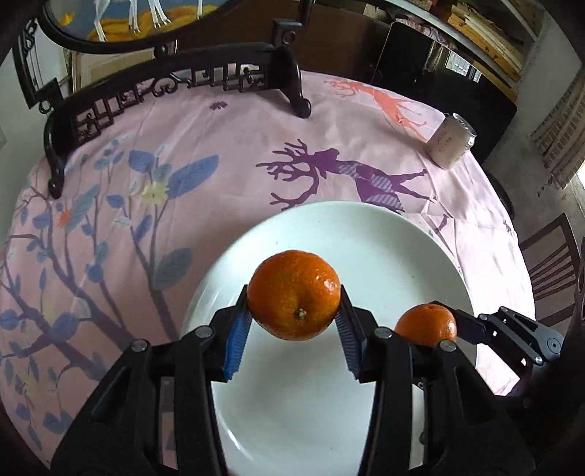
Question: How distant is the white plate @ (293, 413) from the large orange @ (293, 291)?
Answer: Roughly 11.3 cm

Question: Do you think the large orange @ (293, 291) or the white plate is closer to the camera?
Answer: The large orange

Question: width of the large orange @ (293, 291)?
Answer: Roughly 4.3 cm

